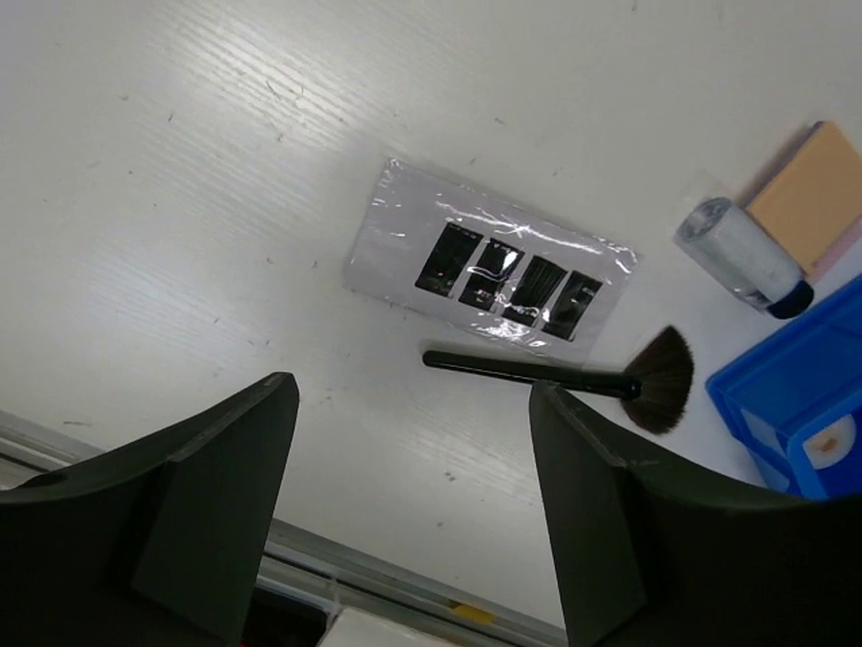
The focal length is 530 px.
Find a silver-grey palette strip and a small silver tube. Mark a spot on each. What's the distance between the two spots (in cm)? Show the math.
Silver-grey palette strip: pixel (492, 270), depth ≈ 32.8 cm
Small silver tube: pixel (738, 254), depth ≈ 31.2 cm
Difference in the image plane ≈ 14.5 cm
Depth difference = 32.8 − 31.2 = 1.6 cm
Straight-line distance = √(difference in the image plane² + depth difference²) = √(14.5² + 1.6²) = 14.6 cm
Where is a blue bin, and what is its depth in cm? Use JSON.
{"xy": [795, 391], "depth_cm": 32.4}
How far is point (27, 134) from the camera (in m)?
0.274
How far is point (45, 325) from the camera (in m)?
0.305
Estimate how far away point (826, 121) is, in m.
0.307
